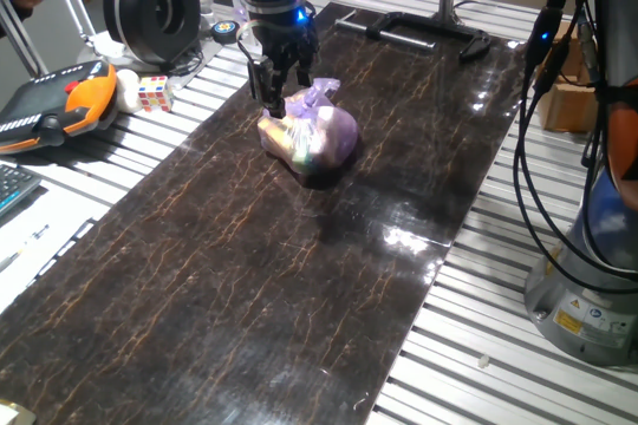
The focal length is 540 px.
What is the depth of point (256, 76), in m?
0.730
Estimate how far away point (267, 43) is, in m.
0.723
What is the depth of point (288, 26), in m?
0.707
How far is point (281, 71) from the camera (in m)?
0.754
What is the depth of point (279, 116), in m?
0.799
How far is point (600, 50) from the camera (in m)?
0.505
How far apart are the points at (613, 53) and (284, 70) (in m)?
0.434
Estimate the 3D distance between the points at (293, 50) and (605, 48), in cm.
43.1
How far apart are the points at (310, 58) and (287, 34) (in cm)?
10.6
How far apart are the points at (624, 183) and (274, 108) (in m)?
0.479
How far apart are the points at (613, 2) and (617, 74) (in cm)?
6.1
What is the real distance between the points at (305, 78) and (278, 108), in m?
0.091
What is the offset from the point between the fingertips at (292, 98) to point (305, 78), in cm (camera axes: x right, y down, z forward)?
1.8, -3.5, 1.7
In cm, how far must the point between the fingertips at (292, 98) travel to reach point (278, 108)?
5.3
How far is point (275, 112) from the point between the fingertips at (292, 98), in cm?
5.5
